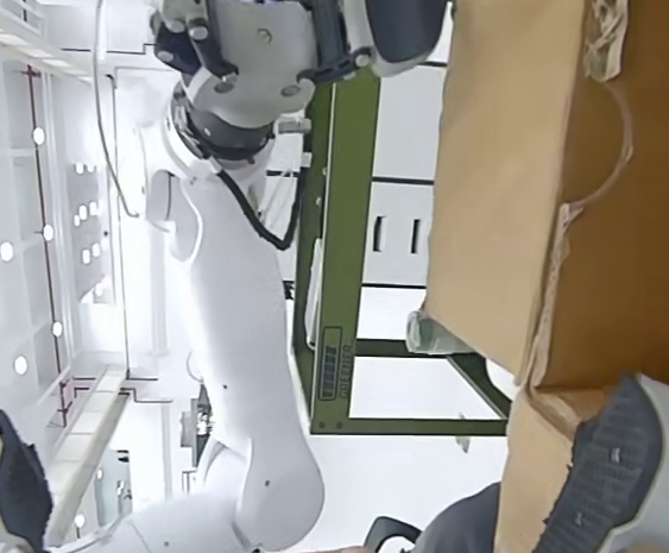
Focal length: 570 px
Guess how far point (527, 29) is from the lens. About 277 mm
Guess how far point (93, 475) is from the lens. About 5974 mm
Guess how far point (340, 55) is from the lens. About 325 mm
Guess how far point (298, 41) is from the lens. About 327 mm
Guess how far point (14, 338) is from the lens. About 6117 mm
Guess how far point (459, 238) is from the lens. About 330 mm
